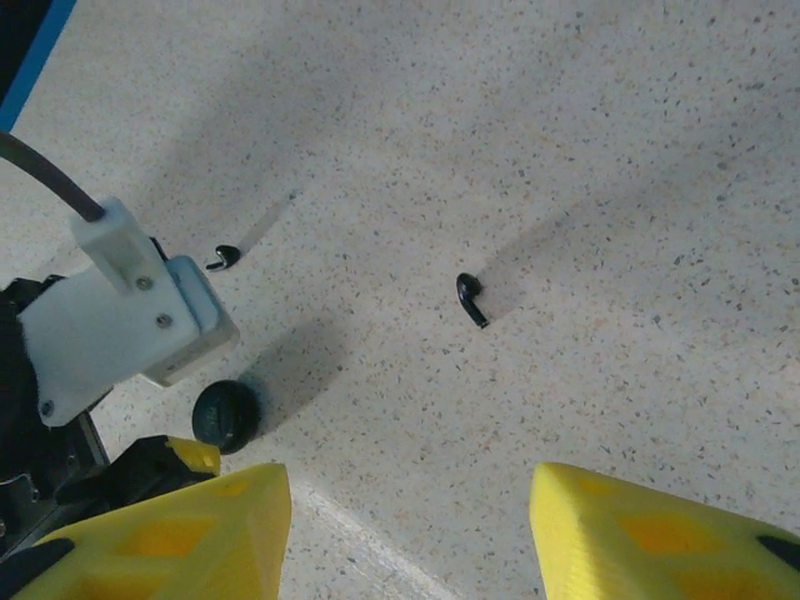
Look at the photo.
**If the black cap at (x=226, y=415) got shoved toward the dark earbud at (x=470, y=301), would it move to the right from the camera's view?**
yes

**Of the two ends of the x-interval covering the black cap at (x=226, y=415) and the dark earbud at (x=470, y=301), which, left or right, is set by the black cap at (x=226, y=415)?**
left

